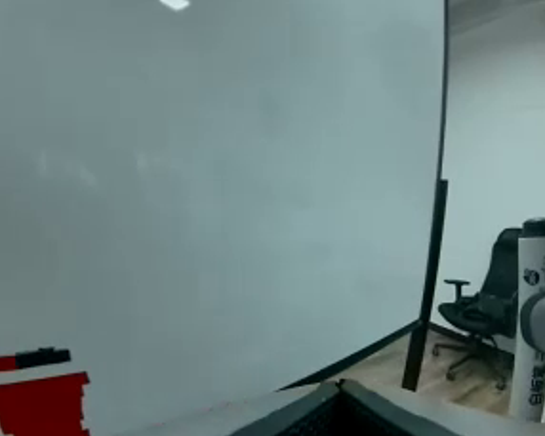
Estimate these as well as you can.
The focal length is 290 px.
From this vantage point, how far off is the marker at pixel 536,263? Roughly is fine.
3 inches

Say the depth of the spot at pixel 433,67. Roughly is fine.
20 inches

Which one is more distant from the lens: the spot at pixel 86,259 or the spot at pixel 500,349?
the spot at pixel 500,349

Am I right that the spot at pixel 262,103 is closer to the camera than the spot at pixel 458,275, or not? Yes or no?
yes

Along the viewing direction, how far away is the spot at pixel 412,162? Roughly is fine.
19 inches

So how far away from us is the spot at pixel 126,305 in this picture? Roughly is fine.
8 inches

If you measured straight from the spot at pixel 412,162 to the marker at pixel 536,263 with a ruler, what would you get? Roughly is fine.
17 inches

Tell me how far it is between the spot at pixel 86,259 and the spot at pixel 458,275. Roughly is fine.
105 inches

